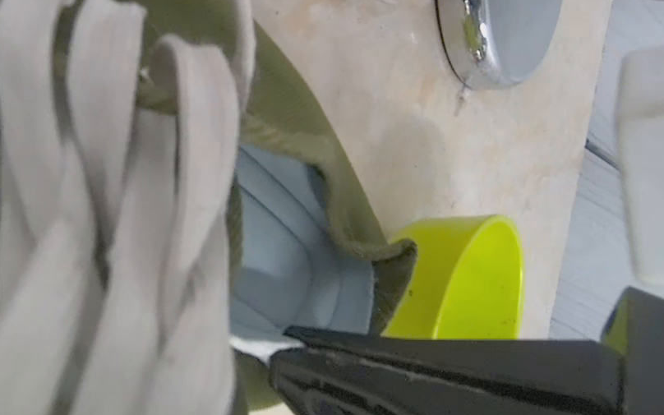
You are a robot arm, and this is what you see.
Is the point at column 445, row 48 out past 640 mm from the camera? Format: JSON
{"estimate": false}
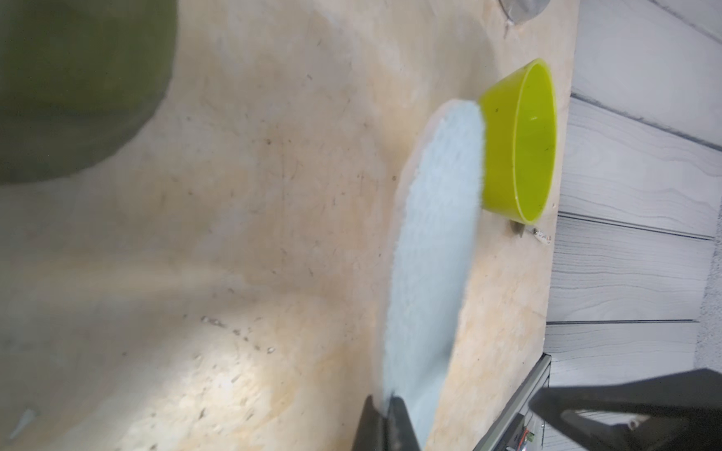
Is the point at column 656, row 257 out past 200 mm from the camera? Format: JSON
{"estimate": true}
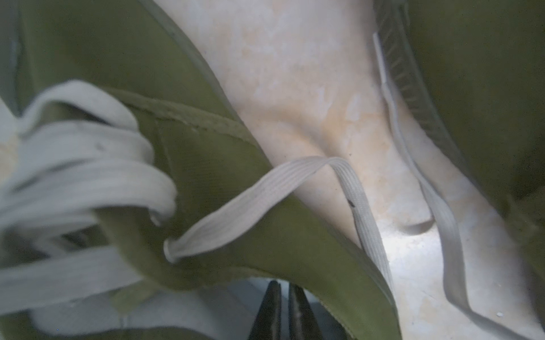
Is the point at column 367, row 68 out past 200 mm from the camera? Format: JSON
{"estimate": false}
